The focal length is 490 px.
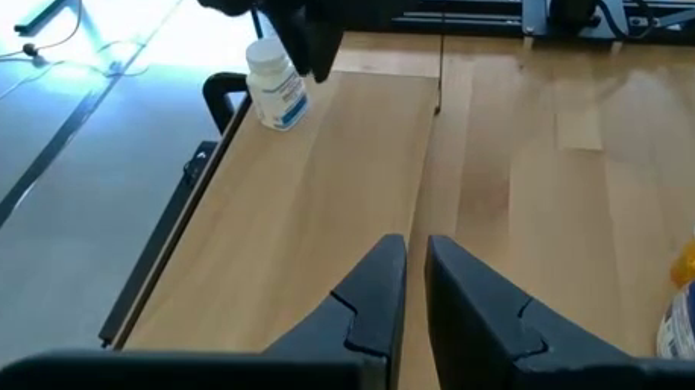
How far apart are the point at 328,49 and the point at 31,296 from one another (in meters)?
1.549

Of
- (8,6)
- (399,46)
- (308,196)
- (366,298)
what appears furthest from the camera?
(8,6)

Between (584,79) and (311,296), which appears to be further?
(584,79)

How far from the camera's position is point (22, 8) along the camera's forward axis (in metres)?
2.862

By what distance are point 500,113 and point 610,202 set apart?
0.542ft

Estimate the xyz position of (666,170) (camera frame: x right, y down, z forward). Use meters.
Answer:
(0.329, -0.025, 0.488)

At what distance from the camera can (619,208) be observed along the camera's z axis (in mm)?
467

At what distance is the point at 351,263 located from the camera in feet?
1.358

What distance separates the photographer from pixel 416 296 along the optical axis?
44.1 cm

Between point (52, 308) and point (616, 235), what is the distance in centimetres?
157.7

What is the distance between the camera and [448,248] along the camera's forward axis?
0.098 meters

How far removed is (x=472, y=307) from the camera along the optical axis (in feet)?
0.233

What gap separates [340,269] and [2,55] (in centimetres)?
284.7

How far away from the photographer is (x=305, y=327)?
0.066m

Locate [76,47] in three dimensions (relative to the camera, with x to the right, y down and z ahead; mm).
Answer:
(-1382, -754, 2535)

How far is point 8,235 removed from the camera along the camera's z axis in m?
1.730

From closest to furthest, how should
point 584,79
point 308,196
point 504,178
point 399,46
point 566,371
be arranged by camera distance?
1. point 566,371
2. point 308,196
3. point 504,178
4. point 584,79
5. point 399,46

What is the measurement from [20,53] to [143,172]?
50.72 inches

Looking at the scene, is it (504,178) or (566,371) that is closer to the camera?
(566,371)

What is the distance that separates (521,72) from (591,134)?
5.19 inches

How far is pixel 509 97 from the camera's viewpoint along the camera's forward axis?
1.931ft

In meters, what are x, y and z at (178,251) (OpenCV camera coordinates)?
(-0.148, 0.049, 0.442)

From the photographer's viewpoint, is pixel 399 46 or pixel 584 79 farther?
pixel 399 46
